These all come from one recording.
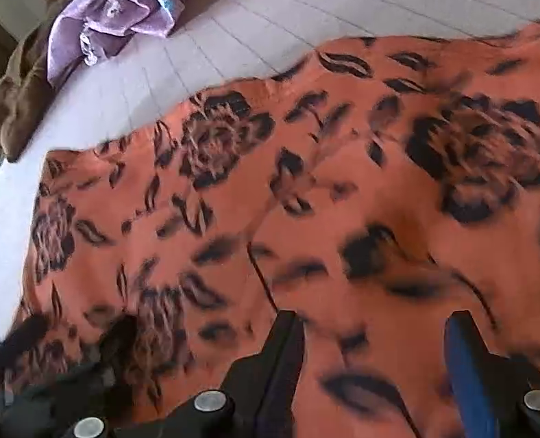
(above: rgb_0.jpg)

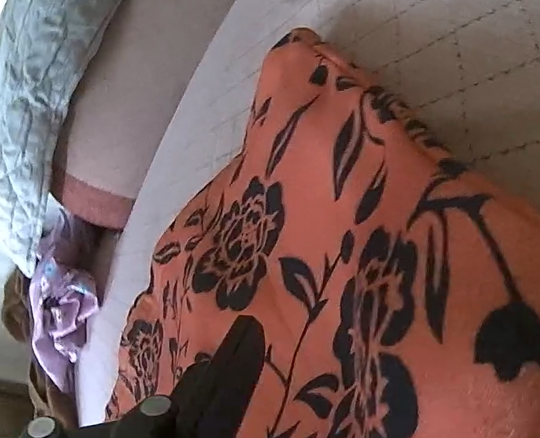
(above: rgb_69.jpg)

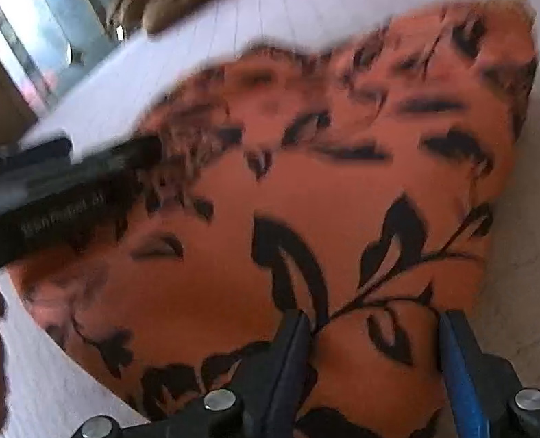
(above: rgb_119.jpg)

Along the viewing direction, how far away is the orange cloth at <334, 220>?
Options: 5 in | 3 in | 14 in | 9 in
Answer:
5 in
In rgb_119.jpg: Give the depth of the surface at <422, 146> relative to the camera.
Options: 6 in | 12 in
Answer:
6 in
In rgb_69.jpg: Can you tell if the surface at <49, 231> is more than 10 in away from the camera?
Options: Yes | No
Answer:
Yes
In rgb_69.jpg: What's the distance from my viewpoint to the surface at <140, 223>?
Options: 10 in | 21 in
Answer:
21 in
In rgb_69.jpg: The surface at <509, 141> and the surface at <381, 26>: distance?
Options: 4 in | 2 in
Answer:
4 in
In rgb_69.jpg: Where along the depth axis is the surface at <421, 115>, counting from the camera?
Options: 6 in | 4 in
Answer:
6 in
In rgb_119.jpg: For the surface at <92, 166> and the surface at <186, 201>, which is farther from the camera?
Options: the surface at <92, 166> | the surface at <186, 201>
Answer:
the surface at <186, 201>
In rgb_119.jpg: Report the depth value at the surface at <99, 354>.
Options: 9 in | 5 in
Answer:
5 in
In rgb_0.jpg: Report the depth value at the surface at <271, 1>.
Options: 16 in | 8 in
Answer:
16 in
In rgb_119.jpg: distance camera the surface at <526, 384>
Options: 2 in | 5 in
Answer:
5 in
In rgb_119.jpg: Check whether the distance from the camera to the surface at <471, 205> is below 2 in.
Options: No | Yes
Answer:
No
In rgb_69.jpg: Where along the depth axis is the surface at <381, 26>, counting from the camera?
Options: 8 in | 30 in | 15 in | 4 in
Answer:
8 in
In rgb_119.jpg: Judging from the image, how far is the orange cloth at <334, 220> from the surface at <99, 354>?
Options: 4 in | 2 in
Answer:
4 in
